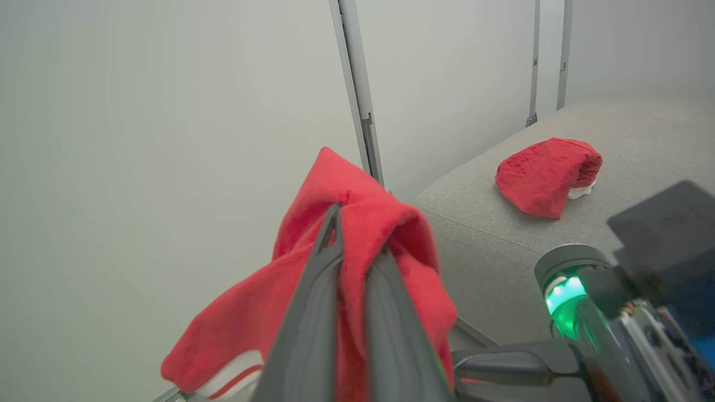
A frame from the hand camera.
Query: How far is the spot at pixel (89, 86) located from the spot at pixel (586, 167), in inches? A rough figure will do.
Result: Approximately 32 inches
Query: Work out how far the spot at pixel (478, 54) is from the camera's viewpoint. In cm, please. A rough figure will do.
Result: Approximately 101 centimeters
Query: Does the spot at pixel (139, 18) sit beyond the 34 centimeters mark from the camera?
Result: Yes
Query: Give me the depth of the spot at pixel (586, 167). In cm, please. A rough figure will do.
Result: Approximately 42 centimeters
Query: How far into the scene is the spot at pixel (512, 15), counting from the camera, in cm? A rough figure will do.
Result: Approximately 109 centimeters
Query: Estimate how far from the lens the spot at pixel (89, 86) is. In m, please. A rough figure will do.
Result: Approximately 0.41 meters
